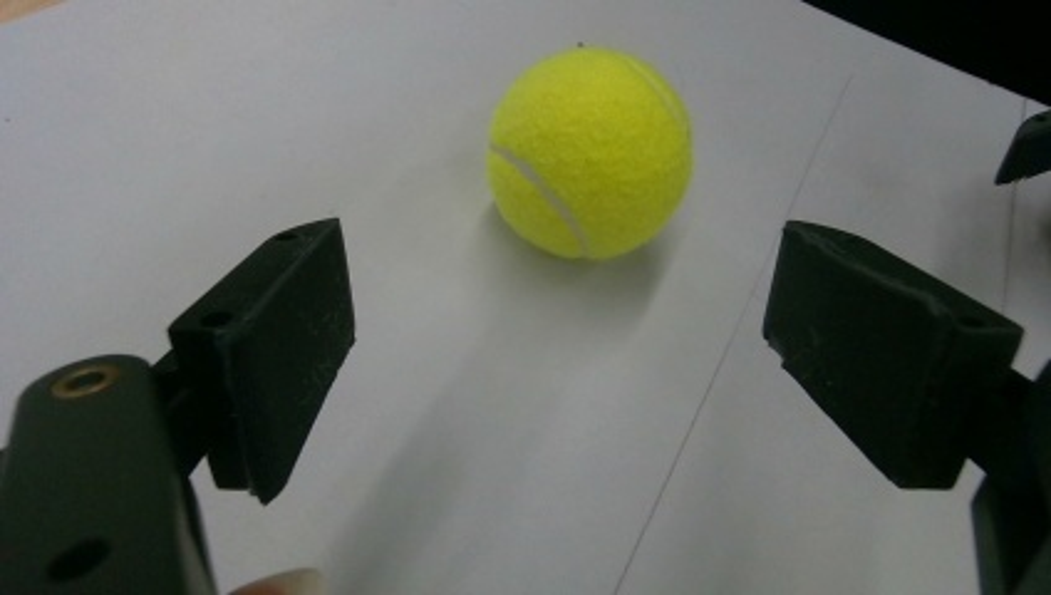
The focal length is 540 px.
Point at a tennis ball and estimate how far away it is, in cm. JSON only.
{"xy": [588, 162], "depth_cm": 14.6}
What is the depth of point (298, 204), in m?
0.19
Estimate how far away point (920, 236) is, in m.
0.24
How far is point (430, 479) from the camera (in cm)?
14.4
